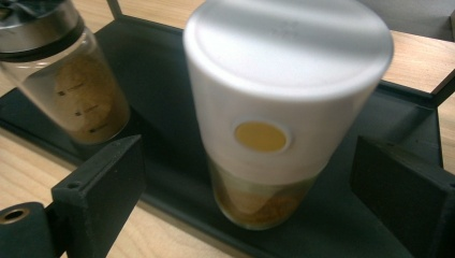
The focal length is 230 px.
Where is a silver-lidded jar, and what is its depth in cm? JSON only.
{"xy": [64, 81], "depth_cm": 13.1}
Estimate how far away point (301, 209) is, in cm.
14.7
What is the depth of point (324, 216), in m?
0.144
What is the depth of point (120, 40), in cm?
26.1
